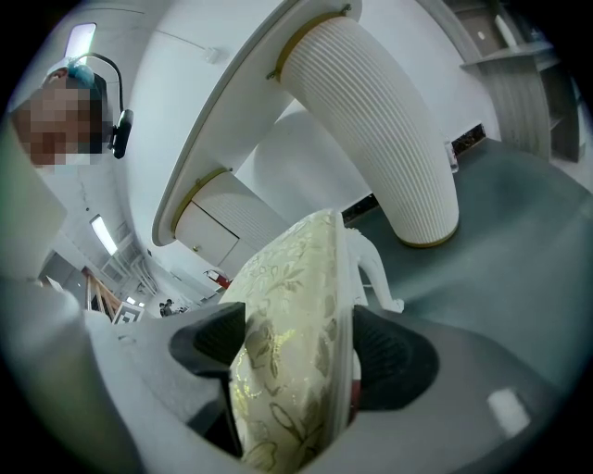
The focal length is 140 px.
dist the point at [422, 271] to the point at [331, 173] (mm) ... 652
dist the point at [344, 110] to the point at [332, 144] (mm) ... 447
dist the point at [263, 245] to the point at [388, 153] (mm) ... 517
